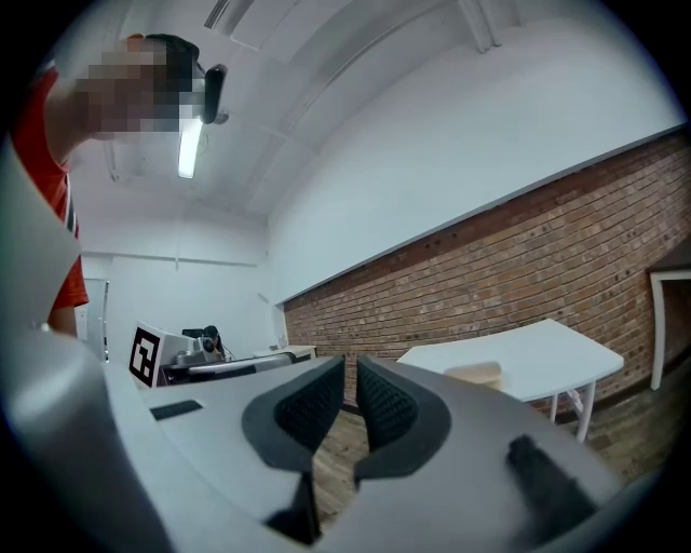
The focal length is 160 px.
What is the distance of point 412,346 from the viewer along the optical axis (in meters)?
1.132

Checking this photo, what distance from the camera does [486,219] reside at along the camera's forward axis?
0.818 m

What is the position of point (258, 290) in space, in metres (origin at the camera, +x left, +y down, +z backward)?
(1.515, 0.221, -2.557)

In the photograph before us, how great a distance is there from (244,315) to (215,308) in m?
0.457

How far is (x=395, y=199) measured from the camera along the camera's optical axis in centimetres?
112.8

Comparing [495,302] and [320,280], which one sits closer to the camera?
[495,302]

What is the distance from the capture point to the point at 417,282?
1.142 metres

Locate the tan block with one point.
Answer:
(477, 374)

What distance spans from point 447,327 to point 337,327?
109.4 centimetres

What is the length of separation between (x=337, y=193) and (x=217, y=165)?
6.454 feet

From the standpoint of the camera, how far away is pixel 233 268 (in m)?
2.361

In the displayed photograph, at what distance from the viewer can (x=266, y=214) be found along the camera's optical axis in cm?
288.7

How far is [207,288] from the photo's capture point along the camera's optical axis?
6.562 ft

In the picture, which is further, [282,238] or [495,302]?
[282,238]

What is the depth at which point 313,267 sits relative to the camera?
1.791m

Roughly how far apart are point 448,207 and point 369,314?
3.404ft

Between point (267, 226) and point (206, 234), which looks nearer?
point (206, 234)

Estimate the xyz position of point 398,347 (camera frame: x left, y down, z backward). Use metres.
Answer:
(-0.404, 0.560, -1.212)
